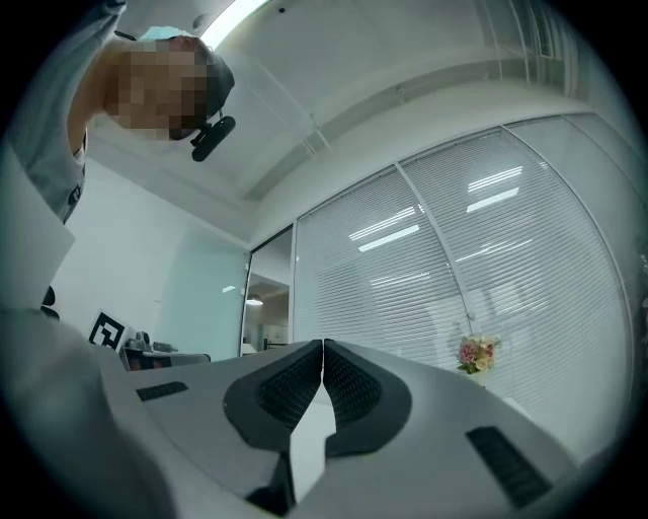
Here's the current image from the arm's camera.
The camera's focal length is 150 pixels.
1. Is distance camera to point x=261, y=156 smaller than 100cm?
no
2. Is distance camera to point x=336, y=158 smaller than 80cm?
no
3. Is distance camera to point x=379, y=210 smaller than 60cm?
no
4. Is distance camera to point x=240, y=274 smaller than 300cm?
yes
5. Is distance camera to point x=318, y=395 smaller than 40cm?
no
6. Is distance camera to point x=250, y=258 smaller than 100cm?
no
